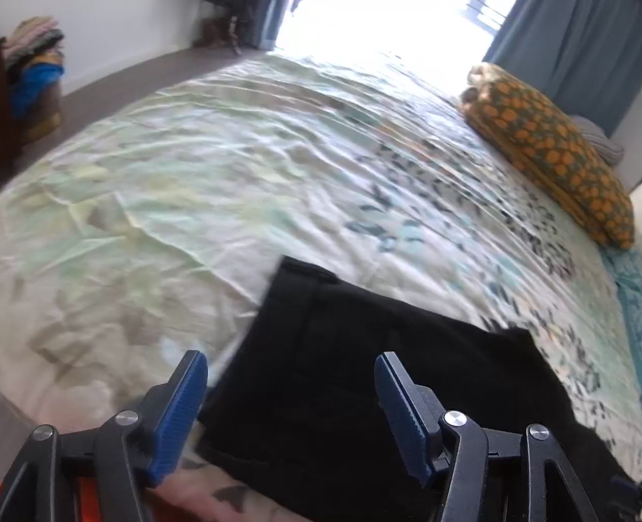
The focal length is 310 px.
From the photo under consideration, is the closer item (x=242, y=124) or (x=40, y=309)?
(x=40, y=309)

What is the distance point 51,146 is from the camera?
2.769 feet

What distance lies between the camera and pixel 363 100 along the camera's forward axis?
67.5 cm

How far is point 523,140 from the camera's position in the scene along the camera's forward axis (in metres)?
0.838

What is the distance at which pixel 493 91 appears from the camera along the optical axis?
76.8 cm

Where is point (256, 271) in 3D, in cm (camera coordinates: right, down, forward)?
(-5.7, 0.9, 27.1)

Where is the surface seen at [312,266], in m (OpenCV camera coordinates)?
(-0.006, 0.004, 0.241)

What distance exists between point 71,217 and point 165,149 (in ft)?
0.504

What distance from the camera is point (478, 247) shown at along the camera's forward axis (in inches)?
17.61

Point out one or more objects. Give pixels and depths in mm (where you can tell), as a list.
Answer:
- patterned bedsheet (202, 184): 321 mm
- orange patterned pillow (553, 154)

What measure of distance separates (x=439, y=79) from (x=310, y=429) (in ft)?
5.859

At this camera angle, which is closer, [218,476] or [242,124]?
[218,476]

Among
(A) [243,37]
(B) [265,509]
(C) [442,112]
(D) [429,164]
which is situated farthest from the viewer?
(A) [243,37]

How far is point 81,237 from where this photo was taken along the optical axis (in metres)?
0.223

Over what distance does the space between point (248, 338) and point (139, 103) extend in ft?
1.441

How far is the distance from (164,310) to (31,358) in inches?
4.80

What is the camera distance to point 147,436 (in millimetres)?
59

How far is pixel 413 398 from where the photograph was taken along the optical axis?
85mm
